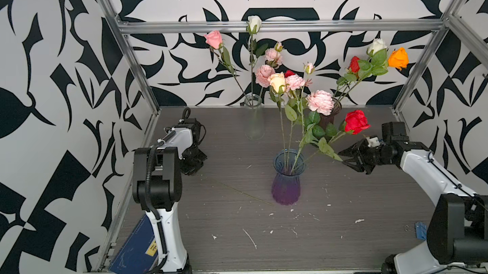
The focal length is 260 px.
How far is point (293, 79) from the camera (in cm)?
72.6
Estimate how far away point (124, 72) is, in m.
1.061
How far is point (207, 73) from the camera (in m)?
1.144
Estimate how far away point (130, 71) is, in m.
1.089
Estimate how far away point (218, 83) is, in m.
1.188
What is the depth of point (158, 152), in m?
0.601
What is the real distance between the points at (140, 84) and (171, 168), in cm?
73.3
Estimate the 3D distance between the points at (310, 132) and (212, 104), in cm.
67.2
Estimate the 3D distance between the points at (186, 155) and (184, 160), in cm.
4.4
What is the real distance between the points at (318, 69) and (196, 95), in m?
0.593
